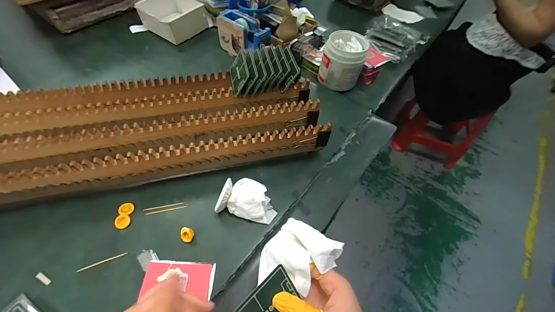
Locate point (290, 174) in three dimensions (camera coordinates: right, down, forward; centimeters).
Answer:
(2.3, 3.2, 41.7)

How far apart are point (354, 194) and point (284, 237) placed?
1.013m

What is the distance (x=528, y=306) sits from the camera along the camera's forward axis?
3.152 feet

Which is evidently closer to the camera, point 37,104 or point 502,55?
point 37,104

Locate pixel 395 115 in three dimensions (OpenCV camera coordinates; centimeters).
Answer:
(72.2, -24.8, 146.5)

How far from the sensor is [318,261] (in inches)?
9.88

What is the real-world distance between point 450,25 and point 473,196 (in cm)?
139.3

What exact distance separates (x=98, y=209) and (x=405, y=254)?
1.161 meters

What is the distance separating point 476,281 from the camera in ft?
3.346

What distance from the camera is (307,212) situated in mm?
392

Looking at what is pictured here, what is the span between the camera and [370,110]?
517mm

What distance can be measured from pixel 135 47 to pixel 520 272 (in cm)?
164.9

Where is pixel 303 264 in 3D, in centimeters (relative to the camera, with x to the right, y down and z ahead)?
(2.7, 11.5, 25.3)

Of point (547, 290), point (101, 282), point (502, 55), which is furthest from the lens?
point (547, 290)

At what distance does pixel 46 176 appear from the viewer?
315mm

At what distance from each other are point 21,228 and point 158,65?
402mm

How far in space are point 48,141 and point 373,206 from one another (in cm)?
120.7

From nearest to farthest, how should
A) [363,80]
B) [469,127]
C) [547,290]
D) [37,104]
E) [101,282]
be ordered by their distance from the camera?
[101,282] < [37,104] < [363,80] < [547,290] < [469,127]

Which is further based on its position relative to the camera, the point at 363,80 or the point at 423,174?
the point at 423,174

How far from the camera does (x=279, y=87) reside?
42.9cm

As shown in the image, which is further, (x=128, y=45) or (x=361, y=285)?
(x=361, y=285)

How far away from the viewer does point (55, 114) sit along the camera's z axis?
14.68 inches

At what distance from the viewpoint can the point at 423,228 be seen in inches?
44.61
